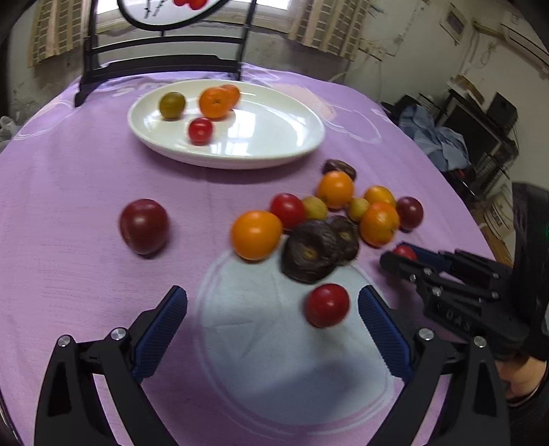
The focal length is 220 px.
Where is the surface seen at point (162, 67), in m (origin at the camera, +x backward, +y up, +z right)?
(-0.332, 0.330, -0.235)

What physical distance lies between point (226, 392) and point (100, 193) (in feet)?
0.652

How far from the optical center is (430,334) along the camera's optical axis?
0.062 metres

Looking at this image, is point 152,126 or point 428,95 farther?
point 428,95

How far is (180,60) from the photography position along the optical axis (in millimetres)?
337

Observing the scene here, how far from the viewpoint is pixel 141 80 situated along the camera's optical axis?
0.331m

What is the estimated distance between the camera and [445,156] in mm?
783

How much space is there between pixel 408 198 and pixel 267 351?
22.5cm

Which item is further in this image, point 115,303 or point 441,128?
point 441,128

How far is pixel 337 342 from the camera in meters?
0.138

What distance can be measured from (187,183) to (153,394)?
17.7cm

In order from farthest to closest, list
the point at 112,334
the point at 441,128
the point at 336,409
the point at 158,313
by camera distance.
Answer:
the point at 441,128
the point at 336,409
the point at 158,313
the point at 112,334

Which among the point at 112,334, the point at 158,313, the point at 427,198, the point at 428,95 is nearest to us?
the point at 112,334

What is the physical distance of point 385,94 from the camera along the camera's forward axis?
3.618ft

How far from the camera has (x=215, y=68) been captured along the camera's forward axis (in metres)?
0.372

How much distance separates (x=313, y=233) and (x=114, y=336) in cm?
13.5

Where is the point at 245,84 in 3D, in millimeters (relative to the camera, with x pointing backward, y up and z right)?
(-332, 246, -51)

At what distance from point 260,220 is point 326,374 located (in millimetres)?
118

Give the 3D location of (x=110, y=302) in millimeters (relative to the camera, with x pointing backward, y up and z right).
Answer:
(-112, -54, -113)

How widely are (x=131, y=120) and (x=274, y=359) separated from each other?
0.267 meters

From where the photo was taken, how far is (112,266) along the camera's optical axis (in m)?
0.128

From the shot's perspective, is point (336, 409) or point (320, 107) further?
point (320, 107)

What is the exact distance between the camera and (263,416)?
9.5 cm
